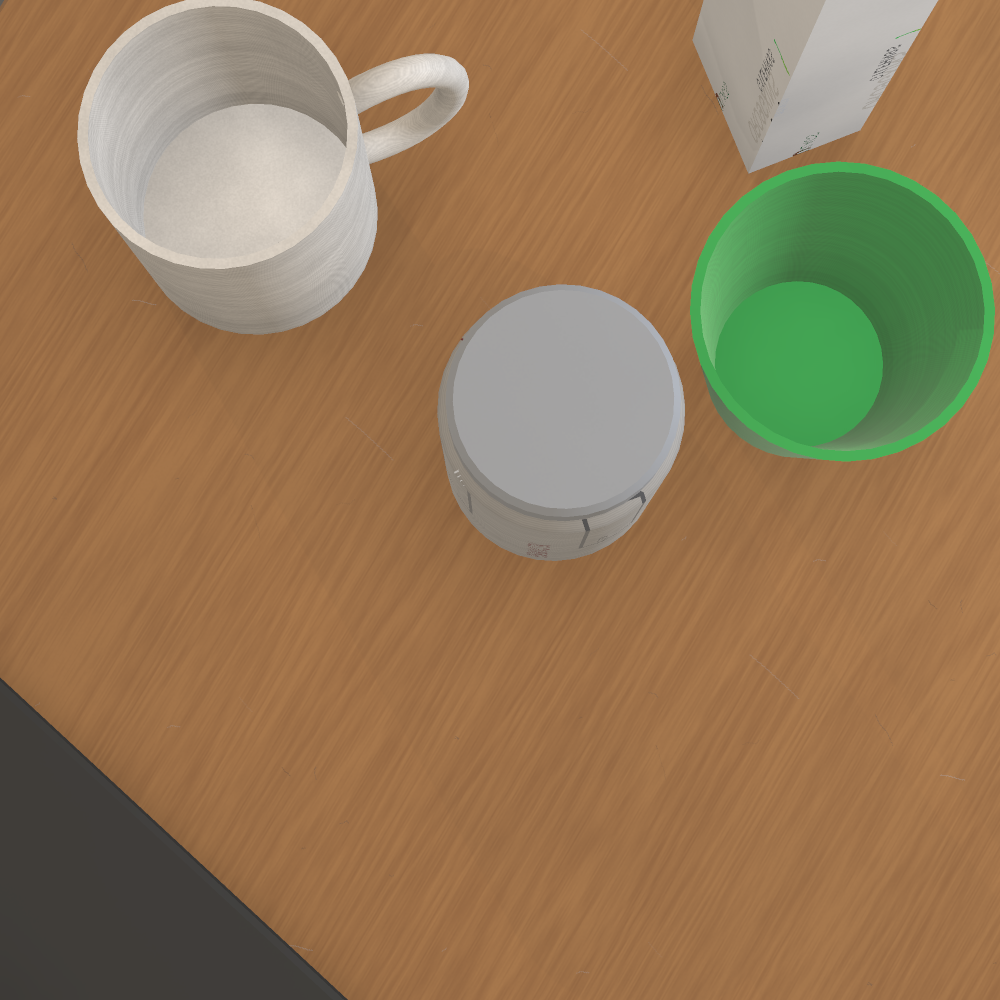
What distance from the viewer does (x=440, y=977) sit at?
0.65 m

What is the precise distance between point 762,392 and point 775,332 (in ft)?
0.07

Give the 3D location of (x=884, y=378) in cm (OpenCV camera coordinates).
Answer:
(12.5, -3.9, 66.2)

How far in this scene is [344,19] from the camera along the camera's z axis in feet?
2.24

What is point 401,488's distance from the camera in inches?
26.16

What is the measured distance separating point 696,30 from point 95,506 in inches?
9.88

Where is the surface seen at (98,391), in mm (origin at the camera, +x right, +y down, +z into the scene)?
(-132, -36, 668)

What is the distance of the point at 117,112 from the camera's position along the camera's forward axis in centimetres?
60.9

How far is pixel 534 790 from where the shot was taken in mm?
654

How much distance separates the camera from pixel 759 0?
57.8 centimetres

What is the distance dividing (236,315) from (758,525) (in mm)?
181

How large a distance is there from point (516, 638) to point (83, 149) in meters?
0.21

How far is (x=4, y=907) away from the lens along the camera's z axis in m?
0.64

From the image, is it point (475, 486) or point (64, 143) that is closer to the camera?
point (475, 486)

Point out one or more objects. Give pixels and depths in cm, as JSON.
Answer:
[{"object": "mug", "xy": [247, 157], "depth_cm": 67.3}]

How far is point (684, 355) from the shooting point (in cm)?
67.0

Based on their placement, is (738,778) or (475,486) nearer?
(475,486)

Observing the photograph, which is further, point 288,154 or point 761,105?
point 288,154
